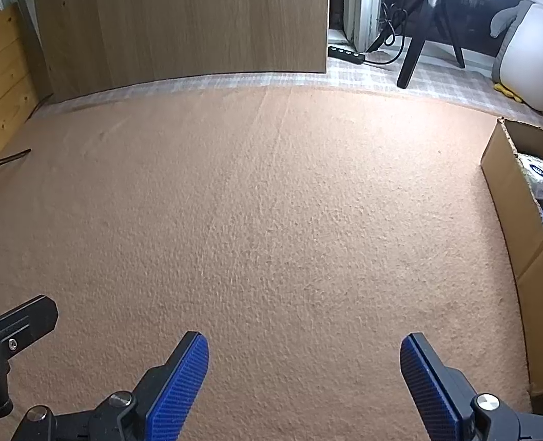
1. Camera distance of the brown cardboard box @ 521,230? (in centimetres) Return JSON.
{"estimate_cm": 19.9}
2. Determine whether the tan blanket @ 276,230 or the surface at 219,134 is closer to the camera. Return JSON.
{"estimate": "tan blanket @ 276,230"}
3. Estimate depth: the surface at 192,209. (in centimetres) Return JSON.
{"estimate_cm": 28.8}
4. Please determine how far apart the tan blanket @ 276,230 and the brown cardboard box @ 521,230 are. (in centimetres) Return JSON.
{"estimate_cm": 20.9}
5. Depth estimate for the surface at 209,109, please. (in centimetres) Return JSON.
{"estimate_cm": 39.5}
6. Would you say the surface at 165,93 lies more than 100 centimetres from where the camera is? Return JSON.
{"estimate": false}
